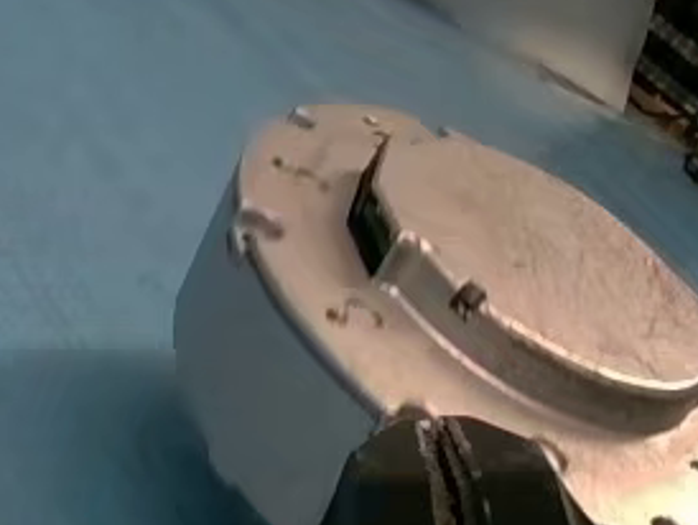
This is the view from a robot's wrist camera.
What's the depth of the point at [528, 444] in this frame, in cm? 8.6cm
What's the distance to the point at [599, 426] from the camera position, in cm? 12.4cm
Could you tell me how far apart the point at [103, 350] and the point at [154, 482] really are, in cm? 3.3cm
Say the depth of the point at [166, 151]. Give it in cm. 28.3cm
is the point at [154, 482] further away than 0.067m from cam Yes
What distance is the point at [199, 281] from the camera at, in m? 0.132m
